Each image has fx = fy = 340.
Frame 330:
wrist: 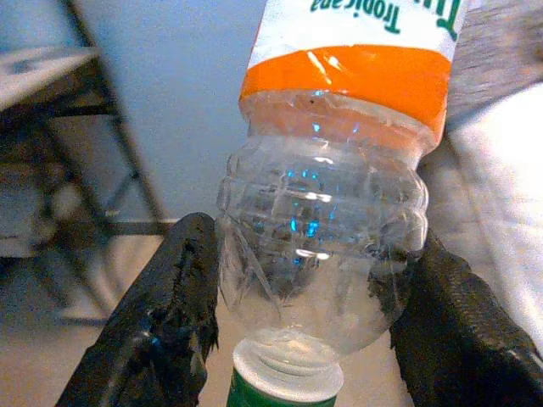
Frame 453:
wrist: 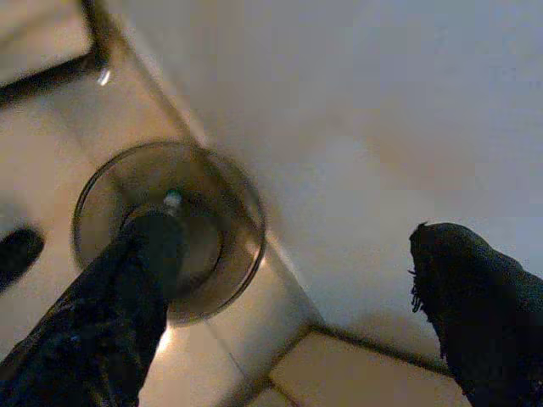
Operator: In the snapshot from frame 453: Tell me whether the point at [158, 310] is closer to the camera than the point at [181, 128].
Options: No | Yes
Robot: Yes
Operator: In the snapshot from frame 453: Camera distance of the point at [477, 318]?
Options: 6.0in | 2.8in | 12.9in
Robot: 2.8in
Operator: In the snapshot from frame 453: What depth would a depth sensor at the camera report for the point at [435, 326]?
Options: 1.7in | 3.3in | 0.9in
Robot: 3.3in
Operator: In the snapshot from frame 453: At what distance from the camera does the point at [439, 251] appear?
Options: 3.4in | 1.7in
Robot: 3.4in
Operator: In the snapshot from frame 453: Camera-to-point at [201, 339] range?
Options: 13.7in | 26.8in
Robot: 26.8in
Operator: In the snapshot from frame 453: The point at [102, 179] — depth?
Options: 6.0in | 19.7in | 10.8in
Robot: 19.7in
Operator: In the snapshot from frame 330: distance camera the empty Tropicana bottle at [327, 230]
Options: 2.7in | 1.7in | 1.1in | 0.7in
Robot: 2.7in
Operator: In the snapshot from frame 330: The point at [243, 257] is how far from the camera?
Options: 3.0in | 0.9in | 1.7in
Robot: 3.0in
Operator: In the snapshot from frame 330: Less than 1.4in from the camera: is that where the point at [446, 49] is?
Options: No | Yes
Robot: No
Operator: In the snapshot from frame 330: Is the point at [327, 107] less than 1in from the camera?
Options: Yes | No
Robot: No
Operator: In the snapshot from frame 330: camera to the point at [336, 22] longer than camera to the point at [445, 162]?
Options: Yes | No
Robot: No
